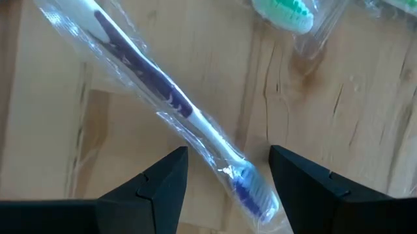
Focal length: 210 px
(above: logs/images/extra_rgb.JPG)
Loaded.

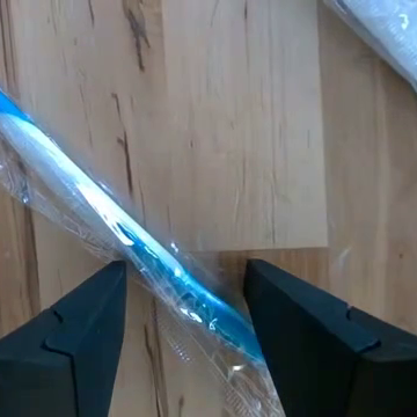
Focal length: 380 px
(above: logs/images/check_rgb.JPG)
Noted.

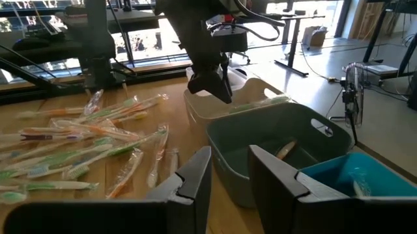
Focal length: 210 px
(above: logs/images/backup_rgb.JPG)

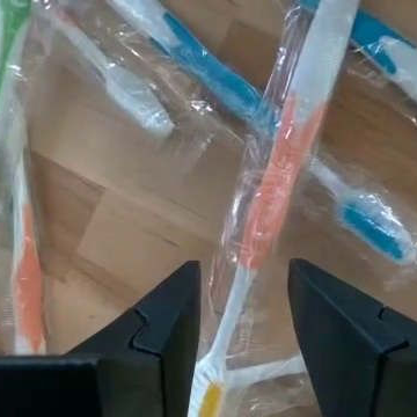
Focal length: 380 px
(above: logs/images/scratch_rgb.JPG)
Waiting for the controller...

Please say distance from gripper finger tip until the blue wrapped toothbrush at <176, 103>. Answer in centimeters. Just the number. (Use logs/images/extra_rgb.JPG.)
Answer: 3.8
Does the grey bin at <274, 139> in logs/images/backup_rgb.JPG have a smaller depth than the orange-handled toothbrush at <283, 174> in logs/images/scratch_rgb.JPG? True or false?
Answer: False
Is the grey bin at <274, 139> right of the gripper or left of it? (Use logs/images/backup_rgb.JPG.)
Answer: right
